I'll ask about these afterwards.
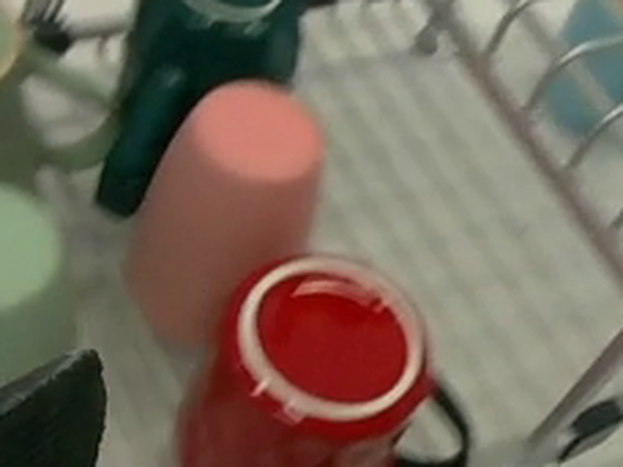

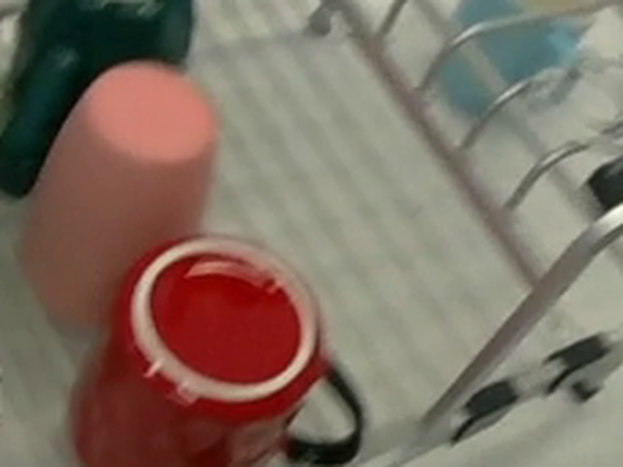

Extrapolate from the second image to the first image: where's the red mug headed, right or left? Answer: right
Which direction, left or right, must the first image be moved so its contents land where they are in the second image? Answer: left
